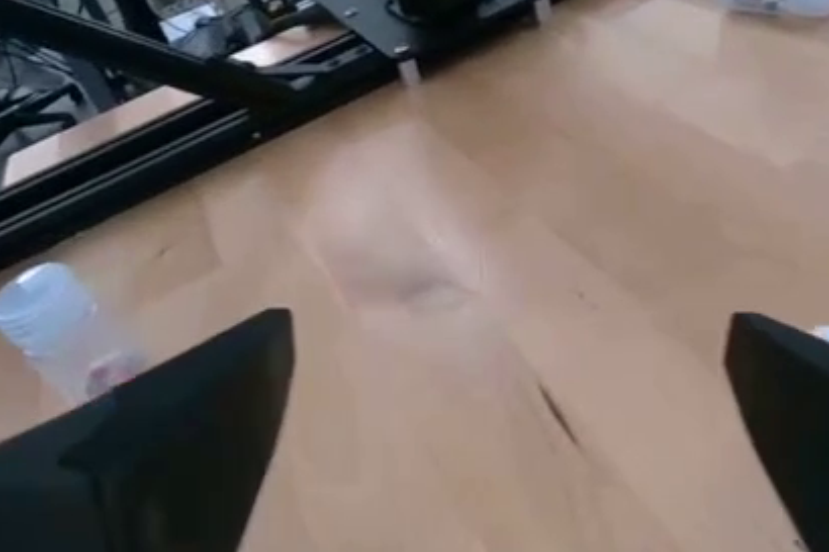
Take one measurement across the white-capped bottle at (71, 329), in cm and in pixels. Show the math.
Physical span ≈ 3.4 cm
Opposite edges: (33, 365), (97, 306)
Span in pixels = √((97 - 33)² + (365 - 306)²) = 87 px
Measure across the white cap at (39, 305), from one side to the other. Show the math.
Physical span ≈ 2.9 cm
Opposite edges: (15, 281), (65, 331)
Span in pixels = √((65 - 15)² + (331 - 281)²) = 71 px
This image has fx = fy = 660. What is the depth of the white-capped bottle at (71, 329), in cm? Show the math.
Distance = focal length · physical span / span in pixels = 660 · 3.4 / 87 = 25.8 cm
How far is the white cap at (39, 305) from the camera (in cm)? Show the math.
Distance = focal length · physical span / span in pixels = 660 · 2.9 / 71 = 27.0 cm
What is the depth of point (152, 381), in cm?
7.5
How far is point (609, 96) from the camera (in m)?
0.367
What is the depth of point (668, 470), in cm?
19.8
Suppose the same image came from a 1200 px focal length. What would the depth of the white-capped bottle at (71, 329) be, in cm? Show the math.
Distance = focal length · physical span / span in pixels = 1200 · 3.4 / 87 = 46.9 cm
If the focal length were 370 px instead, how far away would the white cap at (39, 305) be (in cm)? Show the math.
Distance = focal length · physical span / span in pixels = 370 · 2.9 / 71 = 15.1 cm
